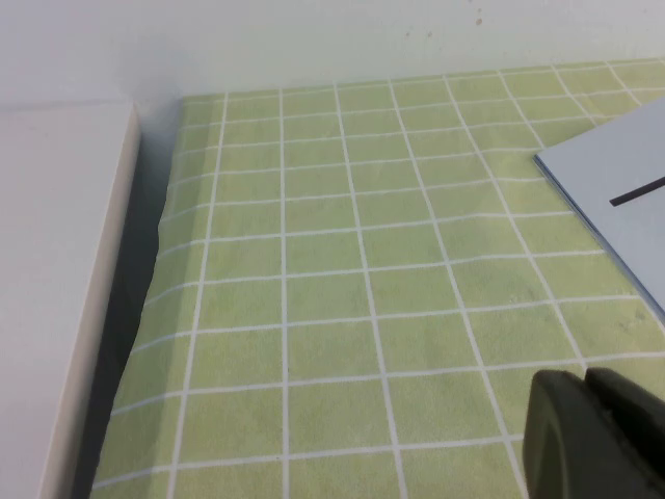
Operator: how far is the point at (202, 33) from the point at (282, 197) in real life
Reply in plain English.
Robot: The vector from the point at (282, 197) to the point at (202, 33) has a length of 8.1in.
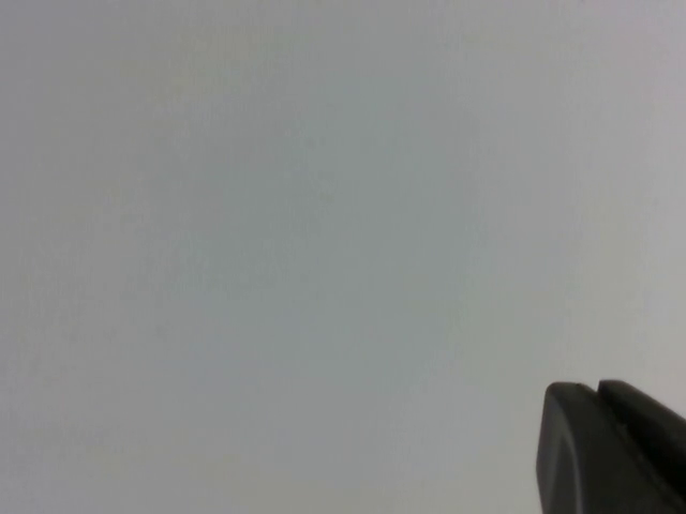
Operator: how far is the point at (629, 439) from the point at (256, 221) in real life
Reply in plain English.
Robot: The vector from the point at (256, 221) to the point at (629, 439) has a length of 9.9in.
